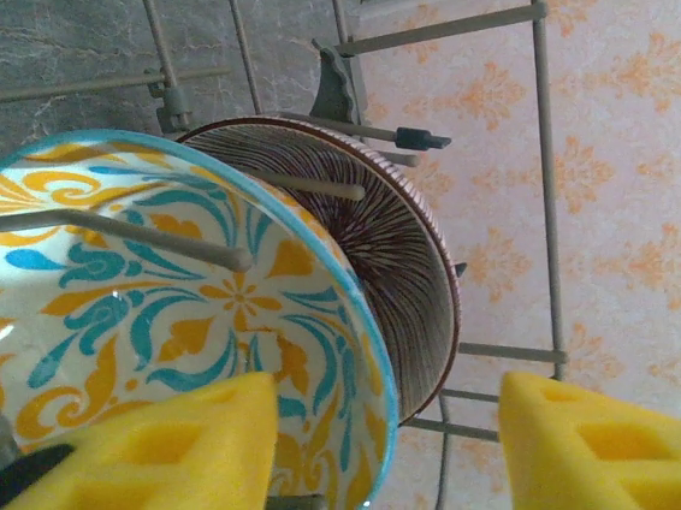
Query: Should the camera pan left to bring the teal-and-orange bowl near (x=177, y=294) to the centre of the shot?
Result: Yes.
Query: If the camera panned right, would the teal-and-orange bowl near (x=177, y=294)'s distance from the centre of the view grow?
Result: Yes.
